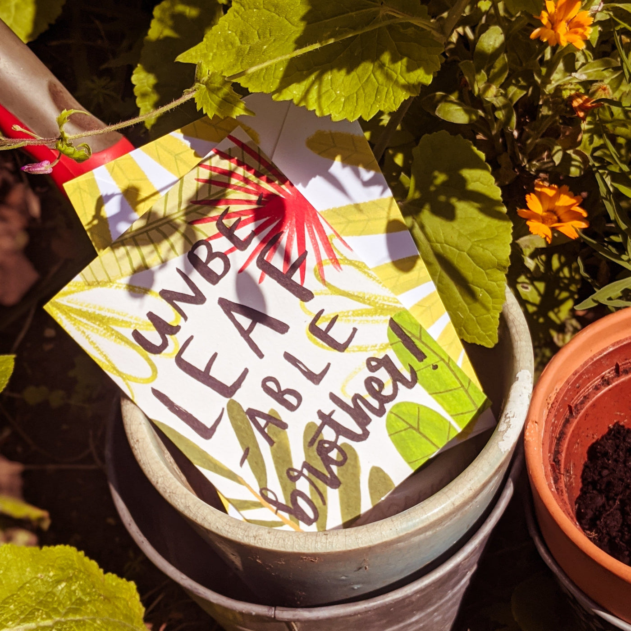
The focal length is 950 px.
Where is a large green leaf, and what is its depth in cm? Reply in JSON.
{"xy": [460, 231], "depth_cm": 40.8}
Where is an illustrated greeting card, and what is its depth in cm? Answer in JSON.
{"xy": [270, 342], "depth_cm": 38.2}
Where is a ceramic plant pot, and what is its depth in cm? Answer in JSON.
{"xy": [368, 542], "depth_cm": 34.8}
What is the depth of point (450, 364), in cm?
38.5
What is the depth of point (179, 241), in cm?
37.9
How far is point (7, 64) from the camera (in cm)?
36.6
